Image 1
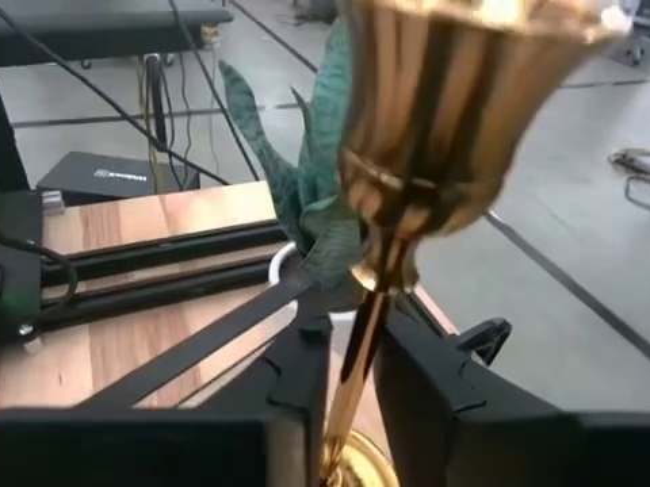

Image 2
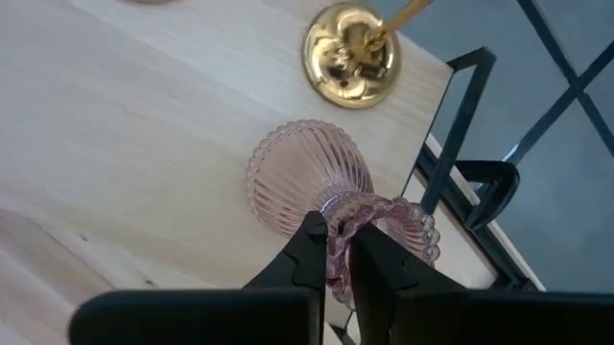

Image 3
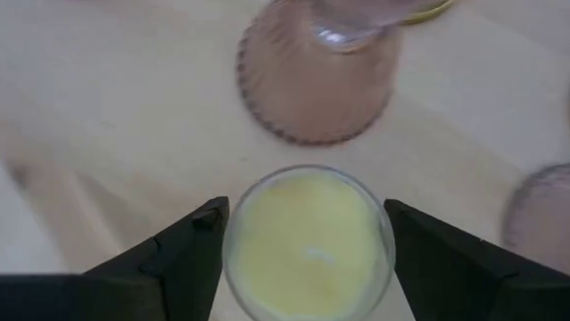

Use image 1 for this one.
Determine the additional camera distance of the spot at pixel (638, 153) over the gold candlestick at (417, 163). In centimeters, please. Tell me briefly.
About 294.8 centimeters further away.
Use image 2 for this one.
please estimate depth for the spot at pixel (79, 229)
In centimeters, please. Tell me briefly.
About 16.3 centimeters from the camera.
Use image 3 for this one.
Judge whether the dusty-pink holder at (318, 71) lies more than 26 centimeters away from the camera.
No.
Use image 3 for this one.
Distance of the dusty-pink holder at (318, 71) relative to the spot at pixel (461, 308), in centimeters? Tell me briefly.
Best guess: 10.2 centimeters.
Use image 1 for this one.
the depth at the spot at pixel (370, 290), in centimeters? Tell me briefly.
Around 8.5 centimeters.
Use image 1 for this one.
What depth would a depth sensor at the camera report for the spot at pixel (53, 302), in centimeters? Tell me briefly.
Maybe 37.1 centimeters.
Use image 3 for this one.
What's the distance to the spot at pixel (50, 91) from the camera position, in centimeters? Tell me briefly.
Approximately 13.7 centimeters.
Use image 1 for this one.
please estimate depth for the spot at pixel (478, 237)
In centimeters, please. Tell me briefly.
Estimated at 209.9 centimeters.
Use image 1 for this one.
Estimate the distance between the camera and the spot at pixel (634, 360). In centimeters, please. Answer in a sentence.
It's roughly 160.8 centimeters from the lens.
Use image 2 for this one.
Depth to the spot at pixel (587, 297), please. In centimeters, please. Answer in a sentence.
The depth is 3.6 centimeters.
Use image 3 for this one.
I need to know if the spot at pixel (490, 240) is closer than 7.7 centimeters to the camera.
No.
